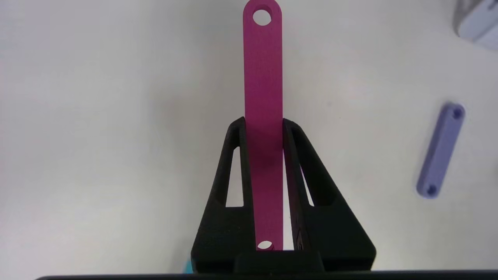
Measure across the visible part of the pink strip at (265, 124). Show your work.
Actual size ≈ 1.8 cm
Edge pixels: (246, 125), (282, 124)
Size in the image = √((282 − 246)² + (125 − 124)²) = 36 px
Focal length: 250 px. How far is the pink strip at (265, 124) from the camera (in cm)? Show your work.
Distance = focal length × actual size ÷ size in the image = 250 × 1.8 ÷ 36 = 12.5 cm
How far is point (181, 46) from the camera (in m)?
0.199
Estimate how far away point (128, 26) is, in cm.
19.3
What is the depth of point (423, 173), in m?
0.226
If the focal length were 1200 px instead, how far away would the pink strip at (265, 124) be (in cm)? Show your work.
Distance = focal length × actual size ÷ size in the image = 1200 × 1.8 ÷ 36 = 60.0 cm
